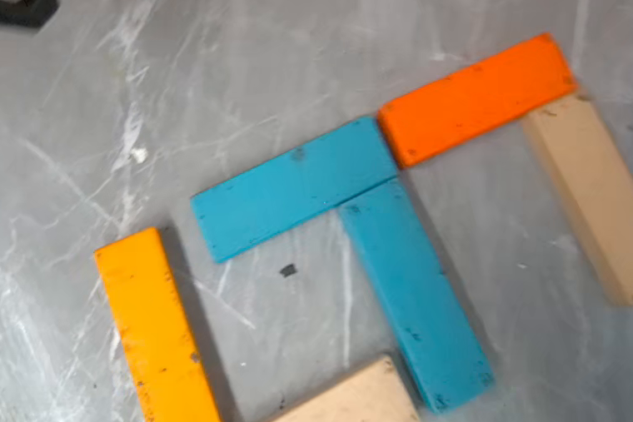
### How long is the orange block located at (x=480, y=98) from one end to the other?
approximately 9.3 cm

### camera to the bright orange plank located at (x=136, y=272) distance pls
approximately 24.0 cm

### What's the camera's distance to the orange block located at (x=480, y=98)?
approximately 25.9 cm

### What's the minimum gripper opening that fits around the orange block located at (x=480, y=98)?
approximately 2.9 cm

